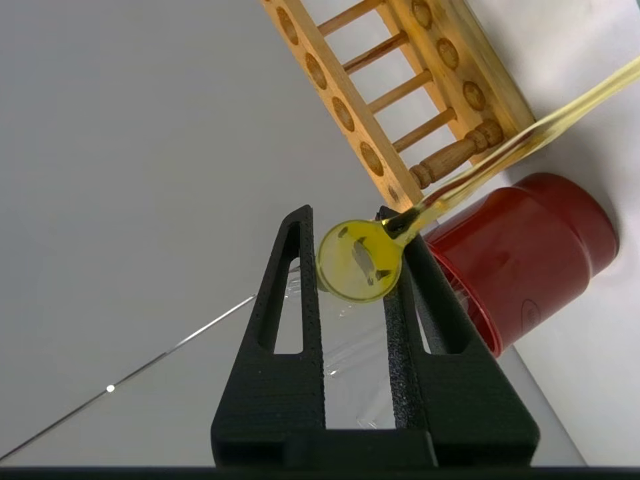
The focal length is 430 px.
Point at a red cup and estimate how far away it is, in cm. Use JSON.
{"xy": [525, 245], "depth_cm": 22.8}
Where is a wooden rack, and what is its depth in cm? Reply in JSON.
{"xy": [439, 39], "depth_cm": 25.4}
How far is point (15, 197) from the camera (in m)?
0.41
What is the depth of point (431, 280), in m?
0.10
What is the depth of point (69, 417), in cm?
42.1
